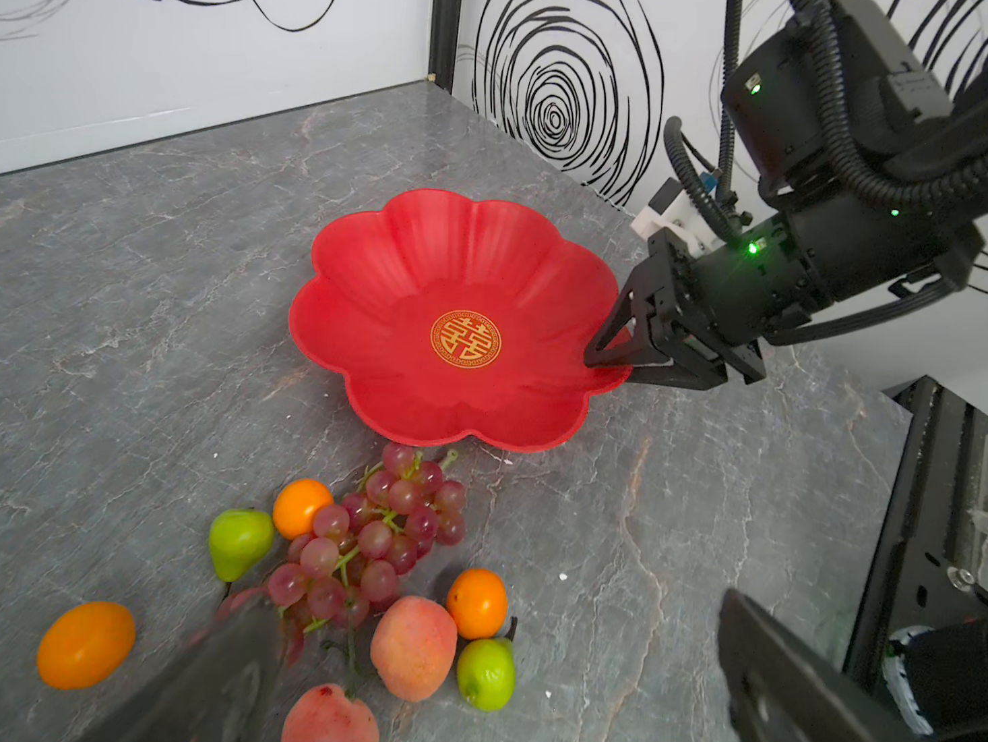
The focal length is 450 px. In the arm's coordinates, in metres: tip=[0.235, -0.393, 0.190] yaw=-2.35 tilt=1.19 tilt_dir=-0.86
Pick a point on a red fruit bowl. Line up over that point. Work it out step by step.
Red fruit bowl: pixel (452, 306)
Spot straight below the gripper: (424, 711)
Gap right in the picture ≈ -0.004 m
Gap up in the picture ≈ 0.270 m
Picture right, in the arm's axes = (cos(yaw), sin(yaw)) = (cos(-2.35), sin(-2.35)) = (-0.703, -0.711)
Picture up, in the arm's axes = (-sin(yaw), cos(yaw)) = (0.711, -0.703)
Move = gap right * picture right + gap up * picture up = -0.004 * (-0.703, -0.711) + 0.270 * (0.711, -0.703) = (0.195, -0.187) m
New position = tip + move = (0.235, -0.393) + (0.195, -0.187) = (0.430, -0.580) m
Distance to move = sqrt(0.195^2 + (-0.187)^2) = 0.270 m
Lined up to begin with (within 0.02 m)? 0.270 >= 0.02, so no
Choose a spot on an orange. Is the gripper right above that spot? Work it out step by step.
Orange: pixel (88, 641)
Spot straight below the gripper: (424, 711)
Gap right in the picture ≈ -0.153 m
Gap up in the picture ≈ 0.019 m
Picture right, in the arm's axes = (cos(yaw), sin(yaw)) = (cos(-2.35), sin(-2.35)) = (-0.703, -0.711)
Picture up, in the arm's axes = (-sin(yaw), cos(yaw)) = (0.711, -0.703)
Move = gap right * picture right + gap up * picture up = -0.153 * (-0.703, -0.711) + 0.019 * (0.711, -0.703) = (0.121, 0.095) m
New position = tip + move = (0.235, -0.393) + (0.121, 0.095) = (0.356, -0.298) m
Distance to move = sqrt(0.121^2 + 0.095^2) = 0.154 m
Lined up (within 0.02 m)? 0.154 >= 0.02, so no
